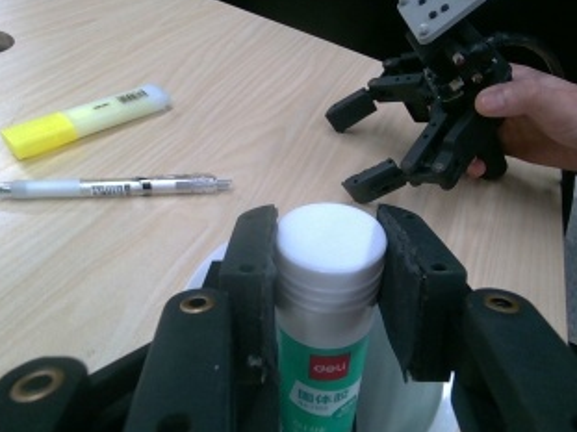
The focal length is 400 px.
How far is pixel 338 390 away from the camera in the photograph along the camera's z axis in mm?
109

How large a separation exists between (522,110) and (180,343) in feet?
0.852

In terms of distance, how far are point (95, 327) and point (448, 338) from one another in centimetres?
18.3

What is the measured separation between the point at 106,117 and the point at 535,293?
12.81 inches

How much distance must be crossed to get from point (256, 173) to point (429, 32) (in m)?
0.145

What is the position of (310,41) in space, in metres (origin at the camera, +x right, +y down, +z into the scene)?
(0.026, -0.202, 0.462)

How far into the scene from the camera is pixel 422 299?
0.244 feet

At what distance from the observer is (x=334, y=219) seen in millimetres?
97

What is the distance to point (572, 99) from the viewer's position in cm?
24.8

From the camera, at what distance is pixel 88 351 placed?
0.637 feet

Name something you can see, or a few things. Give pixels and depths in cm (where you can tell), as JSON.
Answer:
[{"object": "slim silver-and-clear pen", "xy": [108, 186]}, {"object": "pale cap", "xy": [331, 243], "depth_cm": 9.1}]

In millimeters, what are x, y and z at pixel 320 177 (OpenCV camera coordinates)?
(24, -30, 308)

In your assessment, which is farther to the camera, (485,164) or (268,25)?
(268,25)

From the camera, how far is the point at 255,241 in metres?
0.086

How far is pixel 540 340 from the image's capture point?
6.1 cm

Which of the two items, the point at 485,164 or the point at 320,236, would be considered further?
the point at 485,164

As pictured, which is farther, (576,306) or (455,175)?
(576,306)

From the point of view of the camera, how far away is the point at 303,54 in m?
0.438
